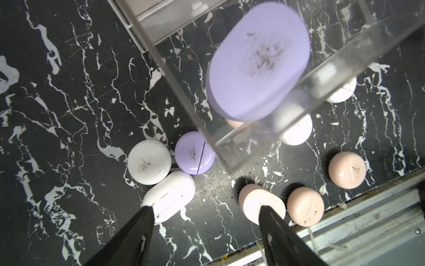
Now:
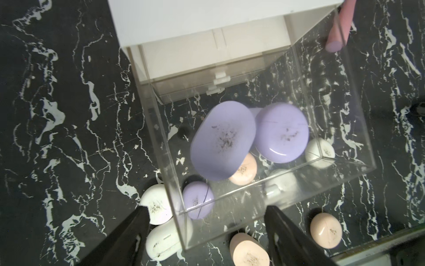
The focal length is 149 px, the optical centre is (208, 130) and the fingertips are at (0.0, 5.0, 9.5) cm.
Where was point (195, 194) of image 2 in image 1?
[191, 145]
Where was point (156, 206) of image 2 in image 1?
[146, 163]
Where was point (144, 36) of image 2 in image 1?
out of view
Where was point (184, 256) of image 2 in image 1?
[189, 216]
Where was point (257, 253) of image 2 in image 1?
[270, 202]
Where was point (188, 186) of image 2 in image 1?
[183, 138]
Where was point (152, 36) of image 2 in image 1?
out of view
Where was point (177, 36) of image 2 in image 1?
out of view
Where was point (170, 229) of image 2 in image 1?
[167, 186]
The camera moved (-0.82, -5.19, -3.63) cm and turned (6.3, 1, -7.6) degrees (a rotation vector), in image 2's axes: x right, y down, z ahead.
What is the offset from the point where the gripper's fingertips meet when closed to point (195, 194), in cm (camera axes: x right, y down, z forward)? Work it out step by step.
In image 1: (191, 145)
Lens distortion: small, but non-square pixels can throw off triangulation
Depth by eye ≈ 20.9 cm
Right of the camera ≈ -1.7 cm
Down from the camera ≈ 8.5 cm
Offset = (right, down, depth) - fingertips = (-1.7, 8.5, 20.9) - (0.0, 5.0, 9.5) = (-1.7, 3.5, 11.4) cm
Between the fingers? no
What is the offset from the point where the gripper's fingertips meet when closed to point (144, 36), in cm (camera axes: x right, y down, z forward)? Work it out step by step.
In image 1: out of view, so can't triangulate
Depth by eye ≈ 8.5 cm
Right of the camera ≈ -3.6 cm
Down from the camera ≈ -5.0 cm
Offset = (right, down, depth) - fingertips = (-3.6, -5.0, 8.5) - (0.0, 5.0, 9.5) = (-3.6, -10.0, -1.0) cm
Between the fingers? no
